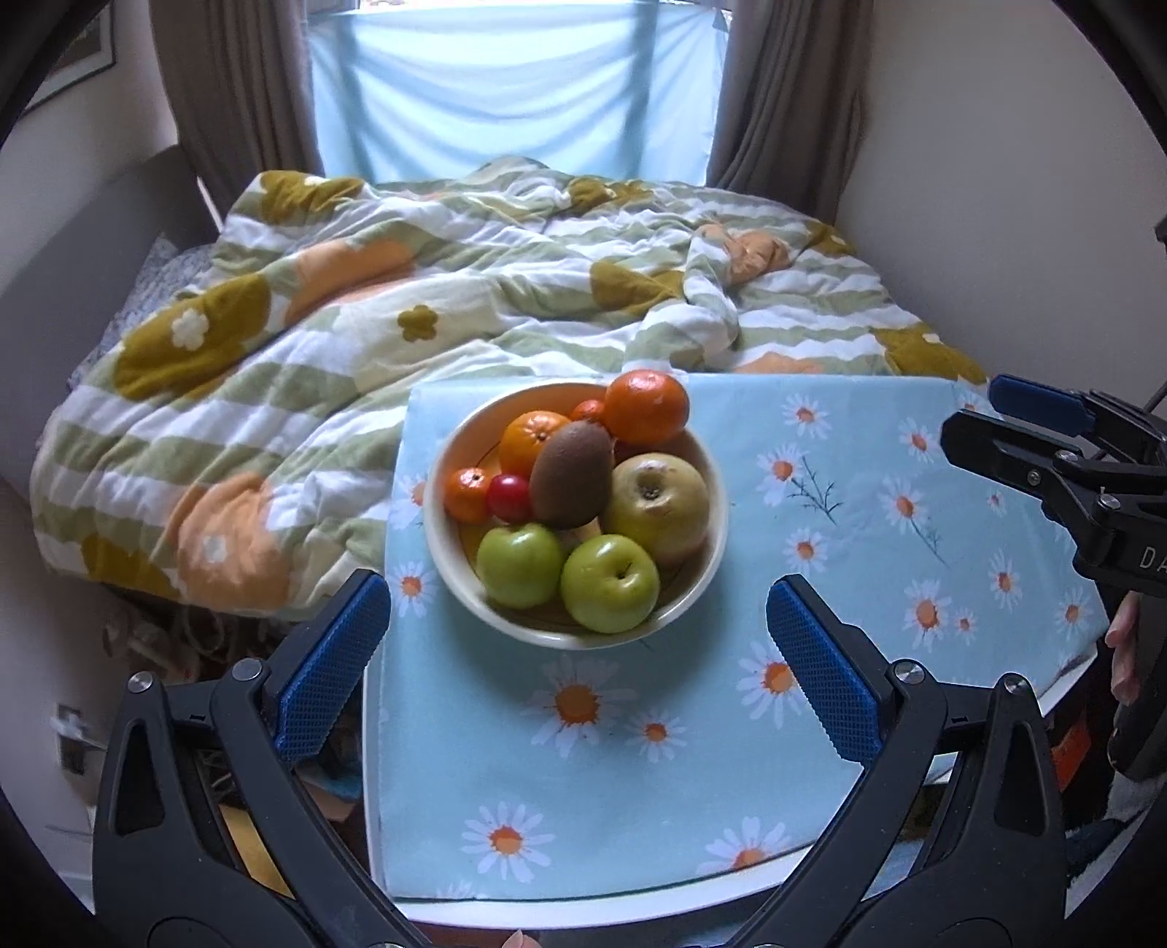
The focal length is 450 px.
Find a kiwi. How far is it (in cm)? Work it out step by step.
Pixel: (573, 465)
Edge pixels: (571, 423), (571, 528)
Size in pixels = 528 - 423 = 105 px
True size: about 6.2 cm
Depth = focal length * true size / size in pixels = 450 * 6.2 / 105 = 26.6 cm
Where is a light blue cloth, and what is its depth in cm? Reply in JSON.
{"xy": [610, 90], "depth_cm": 110.3}
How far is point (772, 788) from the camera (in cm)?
20.2
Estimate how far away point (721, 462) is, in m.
0.354
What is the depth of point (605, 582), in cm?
22.4
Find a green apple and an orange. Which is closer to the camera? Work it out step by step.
Green apple: pixel (610, 587), depth: about 22.3 cm
Orange: pixel (646, 406), depth: about 28.6 cm
Compare the depths: 22.3 < 28.6
Answer: green apple
